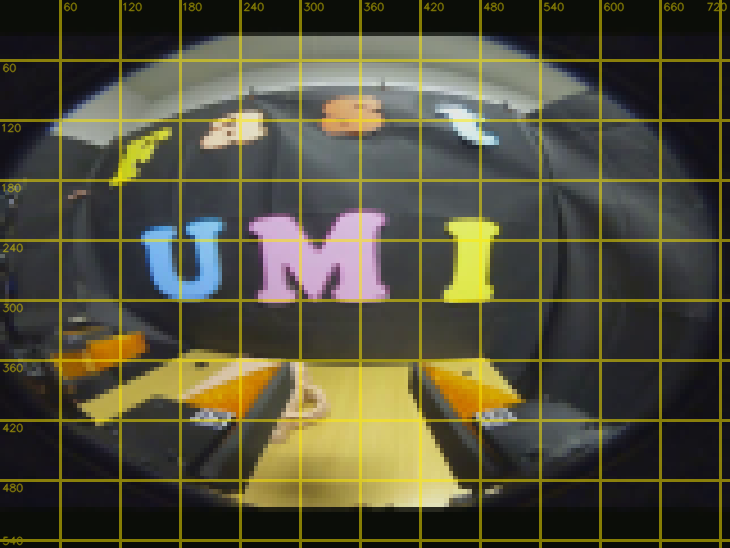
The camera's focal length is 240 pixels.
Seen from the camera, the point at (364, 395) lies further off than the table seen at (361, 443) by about 6.8 in.
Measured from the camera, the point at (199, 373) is 22.4 in away.
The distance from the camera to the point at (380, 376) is 24.9 in.
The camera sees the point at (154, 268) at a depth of 21.0 in.
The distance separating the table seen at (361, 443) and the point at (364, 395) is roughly 7.0 in.
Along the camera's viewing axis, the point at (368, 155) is 21.3 in out.
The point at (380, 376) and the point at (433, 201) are 22.8 in apart.
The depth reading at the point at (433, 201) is 22.5 in.
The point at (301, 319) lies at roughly 24.9 in from the camera.
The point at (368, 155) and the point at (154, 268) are 31.1 in apart.
